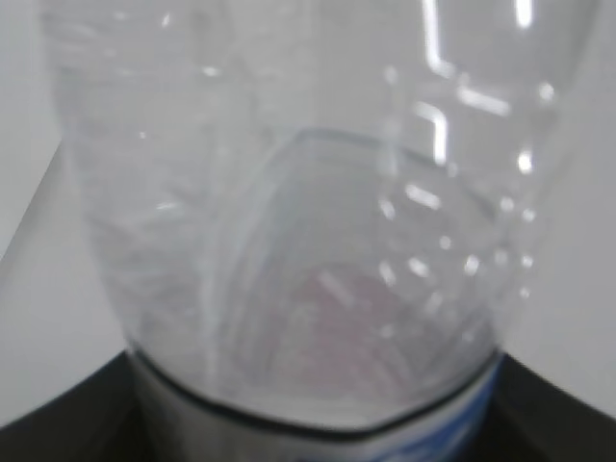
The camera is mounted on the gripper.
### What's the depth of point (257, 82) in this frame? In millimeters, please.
Approx. 244 mm.

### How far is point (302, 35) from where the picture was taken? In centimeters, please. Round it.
Approx. 26 cm.

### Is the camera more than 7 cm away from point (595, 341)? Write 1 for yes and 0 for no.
1

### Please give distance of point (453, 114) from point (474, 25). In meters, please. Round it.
Approx. 0.06 m.

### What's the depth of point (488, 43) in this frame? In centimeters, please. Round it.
Approx. 26 cm.

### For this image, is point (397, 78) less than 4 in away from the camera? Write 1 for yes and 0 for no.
0

